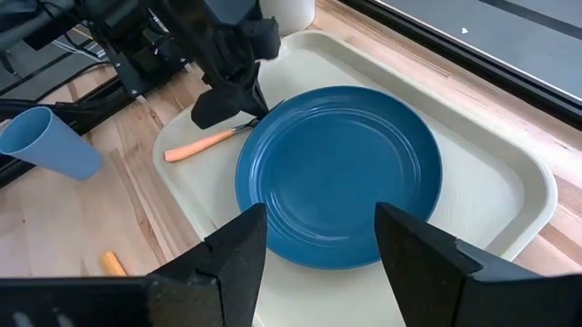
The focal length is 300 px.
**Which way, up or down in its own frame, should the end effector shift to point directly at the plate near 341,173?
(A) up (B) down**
B

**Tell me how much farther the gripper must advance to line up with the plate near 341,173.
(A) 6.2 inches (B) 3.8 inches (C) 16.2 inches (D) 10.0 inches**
D

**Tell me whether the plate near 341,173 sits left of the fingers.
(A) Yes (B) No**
B

